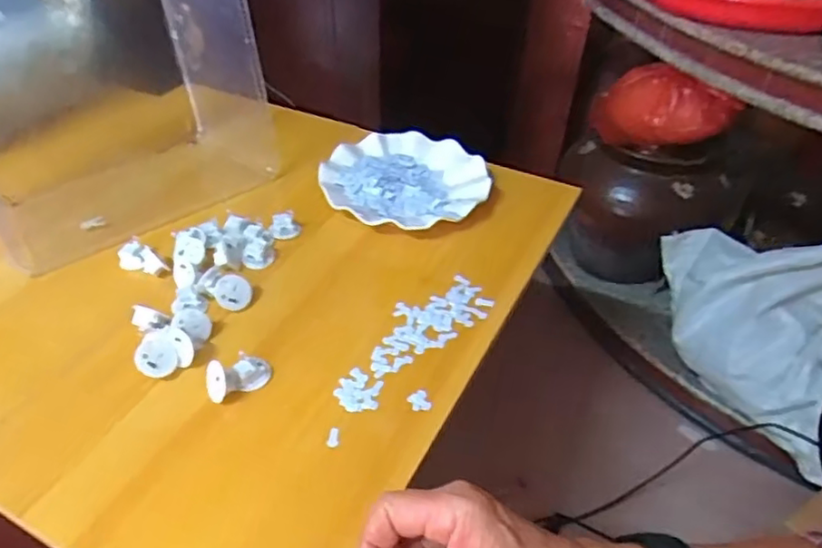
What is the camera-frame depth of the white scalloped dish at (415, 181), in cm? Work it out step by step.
Edge pixels: (317, 179), (492, 179)
Physical size parallel to the image plane ≈ 19.7 cm
Apparent size = 492 − 317 = 175 px
Focal length ≈ 620 px
Distance from the camera = focal length × physical size ÷ apparent size = 620 × 19.7 ÷ 175 = 69.8 cm
